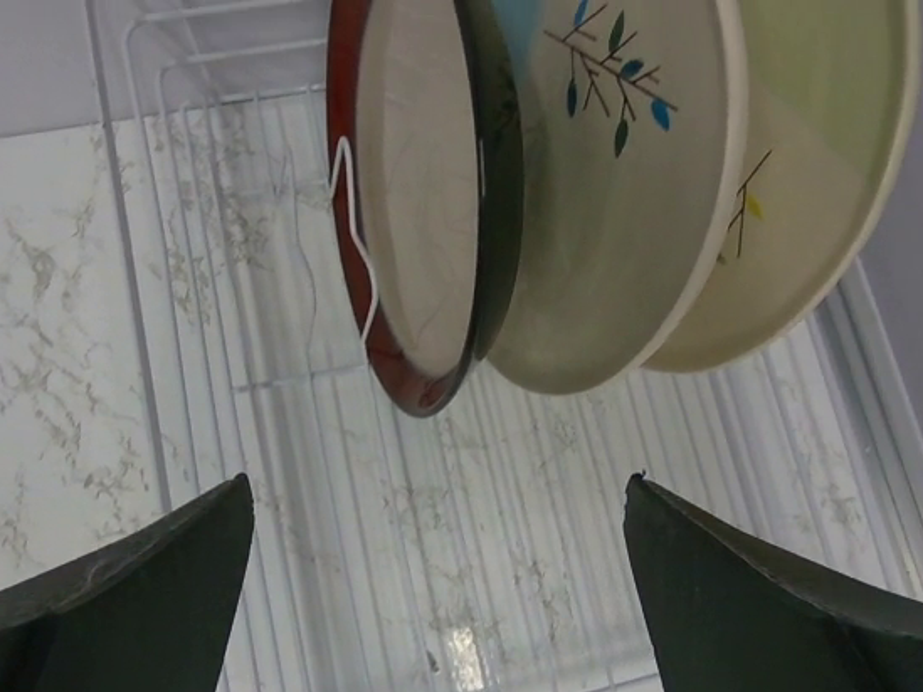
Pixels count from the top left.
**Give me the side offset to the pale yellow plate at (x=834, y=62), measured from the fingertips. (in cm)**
14.0 cm right.

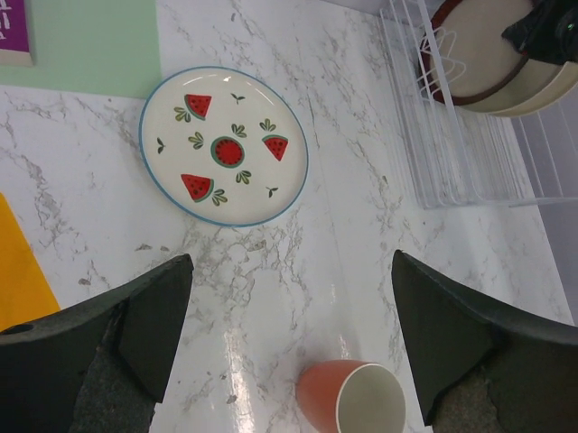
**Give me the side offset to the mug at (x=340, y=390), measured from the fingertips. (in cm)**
4.3 cm right.

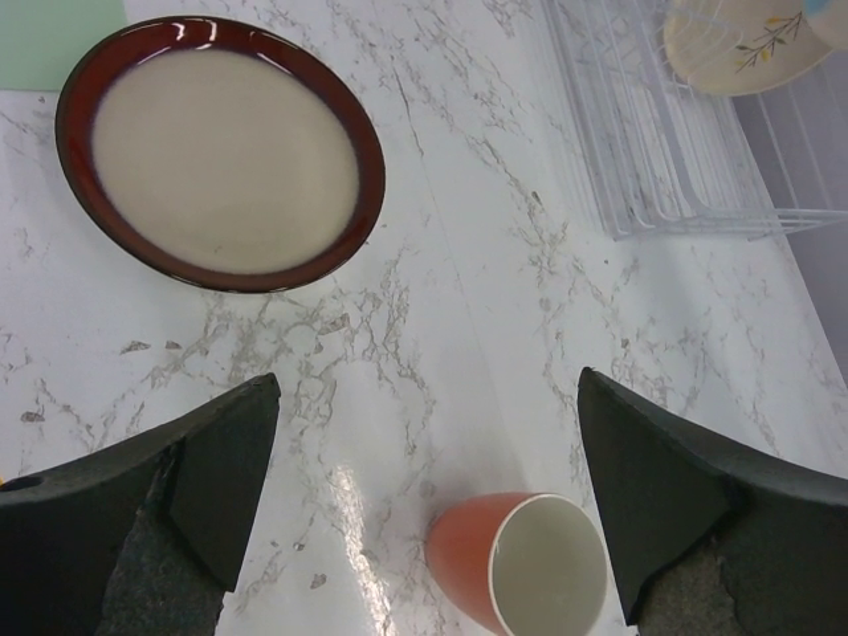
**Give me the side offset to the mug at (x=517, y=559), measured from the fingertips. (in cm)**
5.9 cm right.

